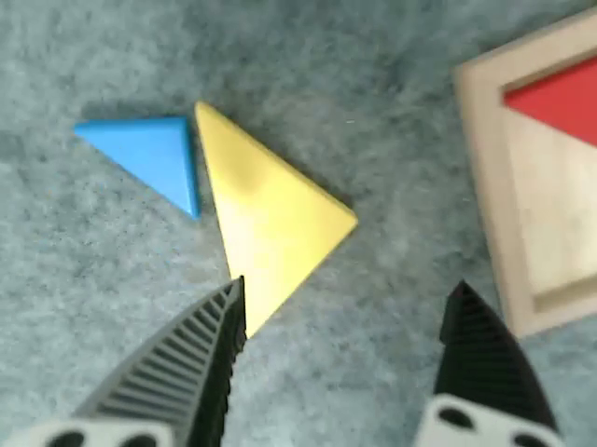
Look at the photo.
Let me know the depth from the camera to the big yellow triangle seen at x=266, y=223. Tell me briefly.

Estimated at 5.9 in.

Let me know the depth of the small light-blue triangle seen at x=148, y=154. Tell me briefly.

Estimated at 5.4 in.

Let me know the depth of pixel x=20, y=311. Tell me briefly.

Estimated at 6.8 in.

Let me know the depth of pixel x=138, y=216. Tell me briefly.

Estimated at 6.0 in.

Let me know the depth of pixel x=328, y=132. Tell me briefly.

Estimated at 5.6 in.

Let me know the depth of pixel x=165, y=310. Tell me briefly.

Estimated at 6.8 in.

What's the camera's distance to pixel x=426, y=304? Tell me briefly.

Maybe 7.1 in.

